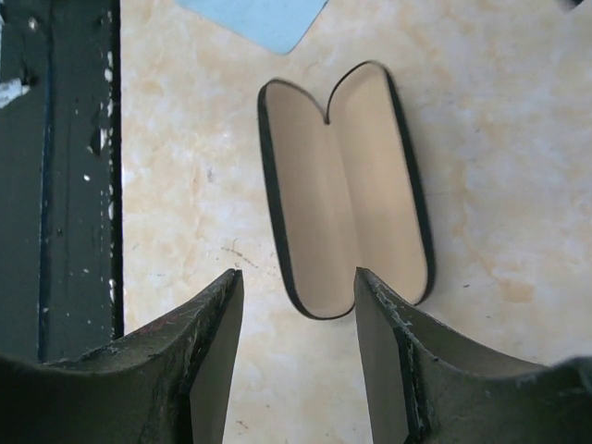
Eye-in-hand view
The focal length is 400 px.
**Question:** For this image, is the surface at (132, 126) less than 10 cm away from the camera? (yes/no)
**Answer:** no

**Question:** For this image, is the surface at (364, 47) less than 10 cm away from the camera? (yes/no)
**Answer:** no

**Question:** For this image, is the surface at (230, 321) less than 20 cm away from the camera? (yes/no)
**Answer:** yes

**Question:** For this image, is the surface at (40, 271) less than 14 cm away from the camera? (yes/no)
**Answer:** no

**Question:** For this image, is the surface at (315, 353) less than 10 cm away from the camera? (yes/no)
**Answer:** no

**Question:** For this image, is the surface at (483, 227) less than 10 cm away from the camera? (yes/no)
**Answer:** no

